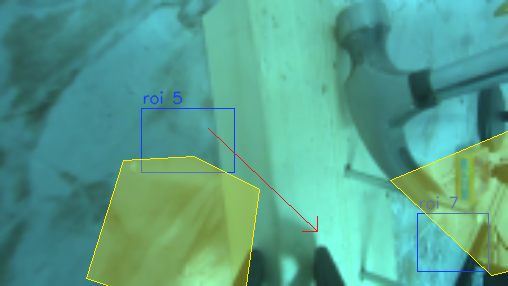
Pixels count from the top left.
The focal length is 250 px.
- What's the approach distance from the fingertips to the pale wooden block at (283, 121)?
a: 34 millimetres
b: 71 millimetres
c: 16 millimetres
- c
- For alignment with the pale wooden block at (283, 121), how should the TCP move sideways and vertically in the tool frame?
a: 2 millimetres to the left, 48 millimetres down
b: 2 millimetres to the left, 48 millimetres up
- b
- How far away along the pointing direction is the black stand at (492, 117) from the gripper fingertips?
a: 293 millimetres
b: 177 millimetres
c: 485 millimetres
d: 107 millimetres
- a
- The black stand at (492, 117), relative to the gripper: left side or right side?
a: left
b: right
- b
